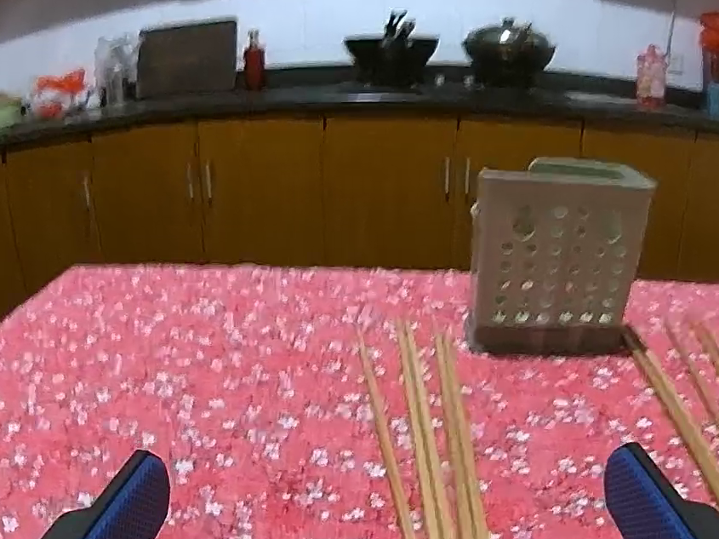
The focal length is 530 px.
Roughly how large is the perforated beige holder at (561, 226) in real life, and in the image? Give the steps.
True size ≈ 16.0 cm
Edge pixels: (559, 354), (565, 159)
Size in pixels = sqrt((565 - 559)^2 + (354 - 159)^2) = 195 px
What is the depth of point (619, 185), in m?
0.35
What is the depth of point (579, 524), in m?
0.25
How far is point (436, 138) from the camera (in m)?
1.46
